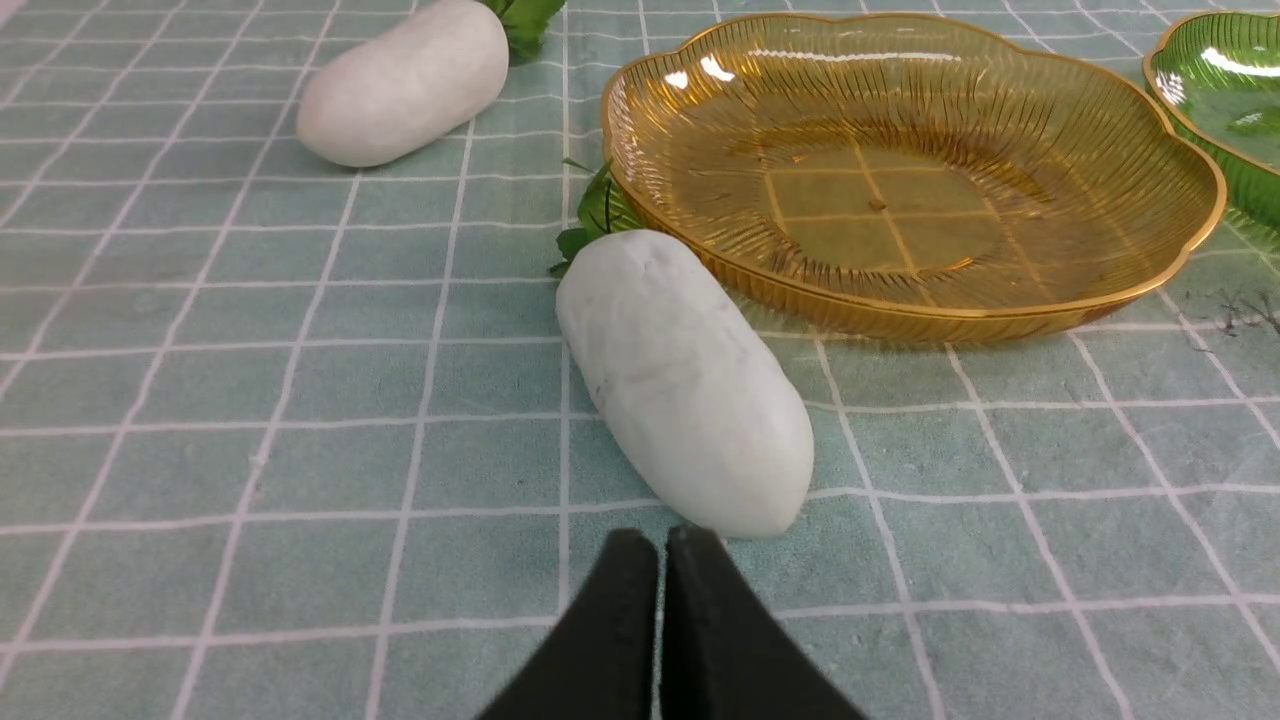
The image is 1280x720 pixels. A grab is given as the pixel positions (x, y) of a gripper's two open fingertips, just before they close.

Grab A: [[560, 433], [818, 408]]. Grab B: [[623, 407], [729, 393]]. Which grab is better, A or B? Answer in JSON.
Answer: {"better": "A", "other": "too_narrow"}

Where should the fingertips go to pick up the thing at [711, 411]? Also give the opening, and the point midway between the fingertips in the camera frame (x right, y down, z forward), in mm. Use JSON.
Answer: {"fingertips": [[538, 434], [795, 362]], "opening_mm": 86, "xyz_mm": [9, 8, 278]}

